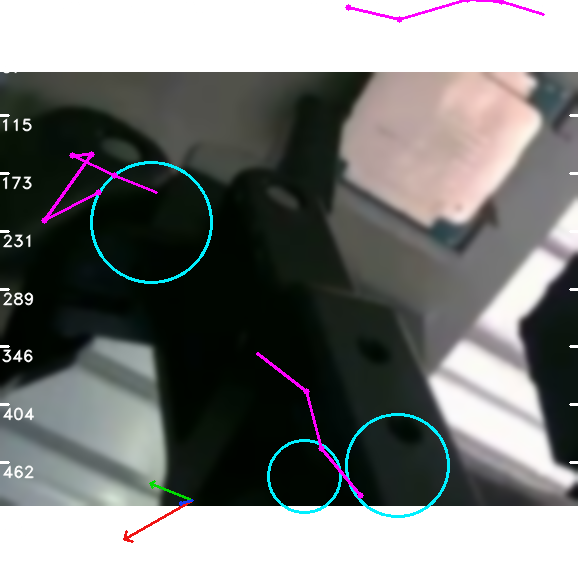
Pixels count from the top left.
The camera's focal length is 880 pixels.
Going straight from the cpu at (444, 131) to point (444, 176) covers 0.5 inches.
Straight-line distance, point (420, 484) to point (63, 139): 2.4 inches.
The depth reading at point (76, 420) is 12.2 inches.
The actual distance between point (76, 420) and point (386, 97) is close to 6.4 inches.
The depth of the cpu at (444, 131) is 8.6 inches.
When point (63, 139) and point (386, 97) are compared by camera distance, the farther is point (386, 97).
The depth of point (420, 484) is 2.8 inches.
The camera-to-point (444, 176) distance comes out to 8.9 inches.
